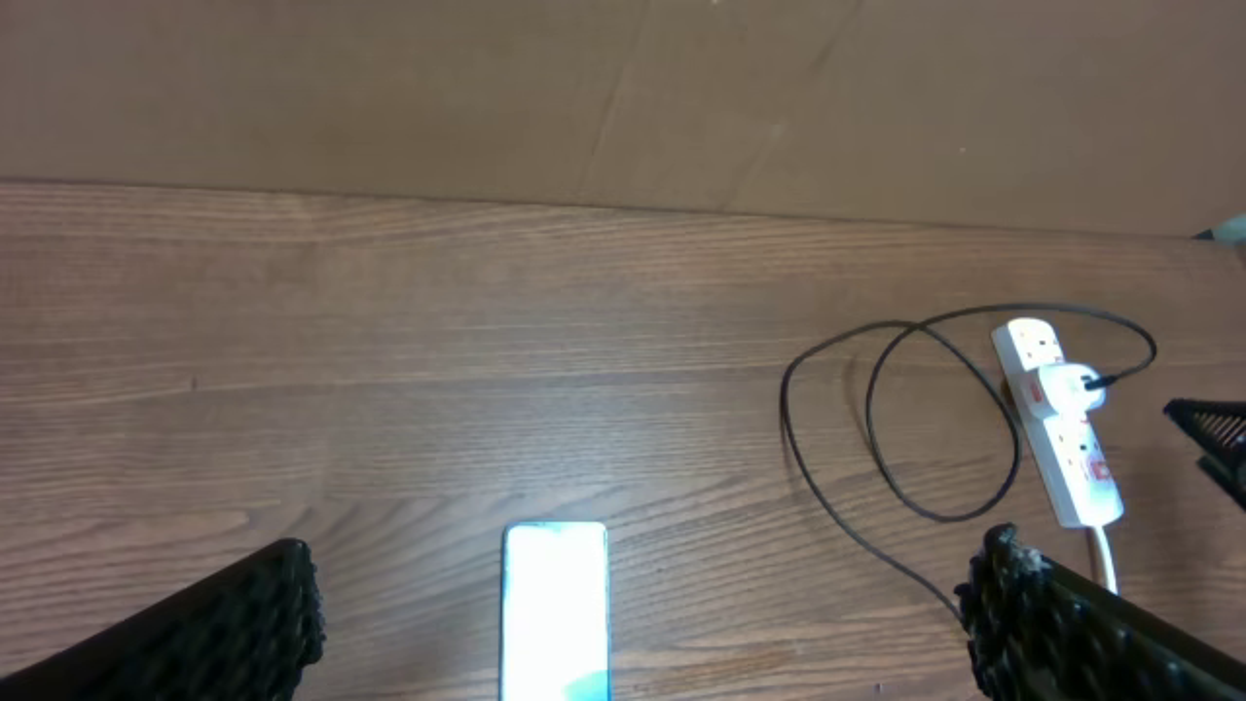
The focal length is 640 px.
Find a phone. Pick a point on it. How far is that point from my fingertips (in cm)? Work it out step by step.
Where the fingertips would meet: pixel (618, 575), depth ≈ 9.5 cm
Phone: pixel (555, 563), depth ≈ 45.9 cm
Forward = object depth - fingertip depth = 45.9 - 9.5 = 36.4 cm
Right of the fingertips ≈ -4.9 cm
Down from the fingertips ≈ 12.0 cm
Distance = √(forward² + right² + down²) = √(36.4² + (-4.9)² + 12.0²) = 38.6 cm
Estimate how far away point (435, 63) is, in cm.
41.8
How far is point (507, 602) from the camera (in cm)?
44.2
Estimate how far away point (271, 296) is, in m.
0.48
